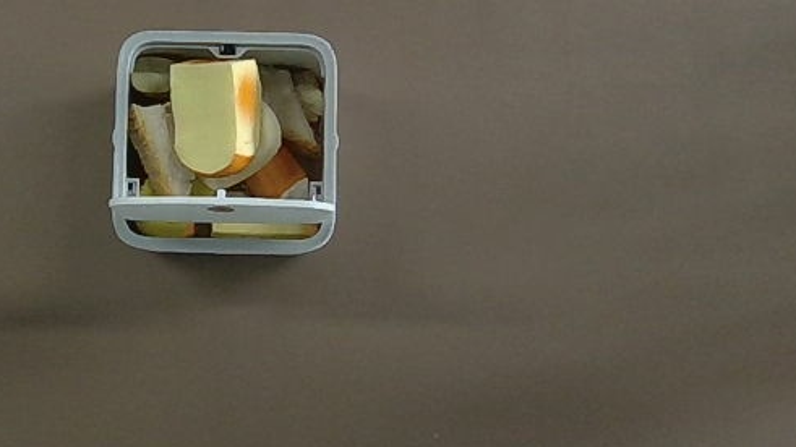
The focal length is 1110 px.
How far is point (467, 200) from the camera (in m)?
0.882
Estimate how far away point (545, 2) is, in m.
0.898
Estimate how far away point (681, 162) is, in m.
0.887
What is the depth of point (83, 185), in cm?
87.8
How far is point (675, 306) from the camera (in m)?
0.868
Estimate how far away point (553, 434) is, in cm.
85.6
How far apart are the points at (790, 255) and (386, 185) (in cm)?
32.1
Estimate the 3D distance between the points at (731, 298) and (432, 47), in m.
0.305
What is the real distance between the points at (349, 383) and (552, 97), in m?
0.278
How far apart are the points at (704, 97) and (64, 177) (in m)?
0.515
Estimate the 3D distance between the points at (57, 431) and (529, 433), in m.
0.362
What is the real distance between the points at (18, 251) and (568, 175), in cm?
43.8
